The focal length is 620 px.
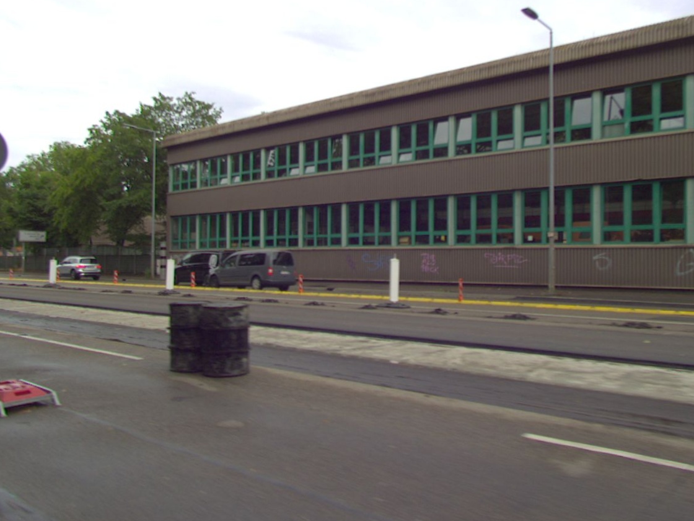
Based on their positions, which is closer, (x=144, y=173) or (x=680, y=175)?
(x=680, y=175)

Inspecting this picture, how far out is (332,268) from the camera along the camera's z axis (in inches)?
1412

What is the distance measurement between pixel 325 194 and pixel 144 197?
16.7 m

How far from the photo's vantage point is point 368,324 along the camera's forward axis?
1284 centimetres

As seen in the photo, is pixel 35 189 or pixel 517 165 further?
pixel 35 189

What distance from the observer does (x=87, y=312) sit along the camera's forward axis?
18533mm

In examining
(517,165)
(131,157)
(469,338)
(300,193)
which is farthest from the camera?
(131,157)

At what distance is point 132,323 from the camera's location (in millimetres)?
15248

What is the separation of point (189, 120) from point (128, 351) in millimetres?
41774

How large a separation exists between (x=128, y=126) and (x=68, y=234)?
10.7 m

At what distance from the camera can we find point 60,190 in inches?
2149

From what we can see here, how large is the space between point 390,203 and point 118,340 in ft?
74.1

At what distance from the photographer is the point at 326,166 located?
44975 millimetres

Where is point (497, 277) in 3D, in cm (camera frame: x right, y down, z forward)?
(706, 77, 2877)

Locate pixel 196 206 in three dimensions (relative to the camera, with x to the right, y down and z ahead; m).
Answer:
(-10.97, -3.86, 45.08)

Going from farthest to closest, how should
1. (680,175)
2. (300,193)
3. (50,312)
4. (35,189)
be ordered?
(35,189), (300,193), (680,175), (50,312)

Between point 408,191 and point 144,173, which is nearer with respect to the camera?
point 408,191

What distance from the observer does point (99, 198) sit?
50746mm

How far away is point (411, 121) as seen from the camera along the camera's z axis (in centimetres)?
3211

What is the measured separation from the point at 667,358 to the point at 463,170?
22513 millimetres

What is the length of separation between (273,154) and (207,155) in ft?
15.5

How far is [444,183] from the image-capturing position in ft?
101

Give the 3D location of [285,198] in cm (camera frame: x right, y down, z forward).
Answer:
(-385, -377, 3860)
